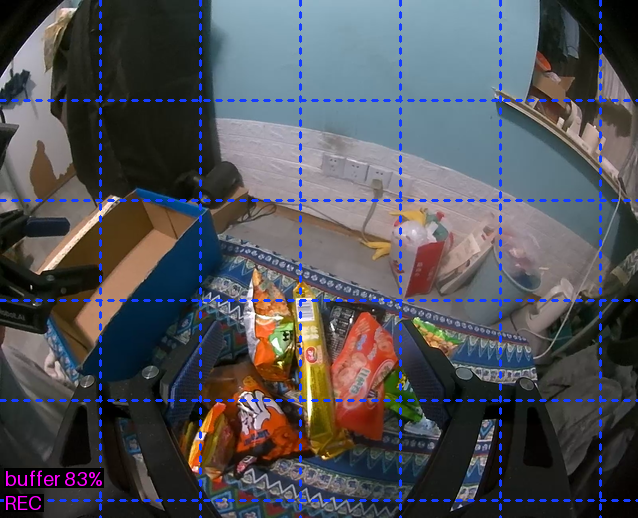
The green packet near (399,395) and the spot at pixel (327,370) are 11cm apart.
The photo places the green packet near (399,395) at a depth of 27cm.
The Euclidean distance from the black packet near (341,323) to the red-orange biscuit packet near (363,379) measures 9cm.
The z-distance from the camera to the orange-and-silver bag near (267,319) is 31cm.
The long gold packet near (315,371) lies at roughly 25cm from the camera.
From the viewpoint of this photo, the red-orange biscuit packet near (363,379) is 26cm away.
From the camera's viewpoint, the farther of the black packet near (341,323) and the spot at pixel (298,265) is the spot at pixel (298,265).
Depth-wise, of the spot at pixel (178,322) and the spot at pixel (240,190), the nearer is the spot at pixel (178,322).
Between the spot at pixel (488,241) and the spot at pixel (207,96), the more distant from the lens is the spot at pixel (207,96).
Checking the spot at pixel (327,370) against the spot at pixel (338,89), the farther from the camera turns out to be the spot at pixel (338,89).
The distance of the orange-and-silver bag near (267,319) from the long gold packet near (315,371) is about 10cm.
